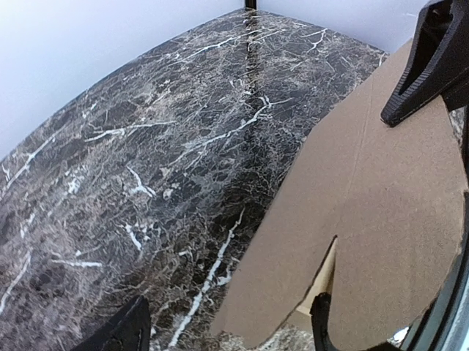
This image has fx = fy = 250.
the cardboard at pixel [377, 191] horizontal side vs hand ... right
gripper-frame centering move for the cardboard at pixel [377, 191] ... right: 5.1 centimeters; up: 4.9 centimeters
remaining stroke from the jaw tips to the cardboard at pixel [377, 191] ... 0.8 centimeters
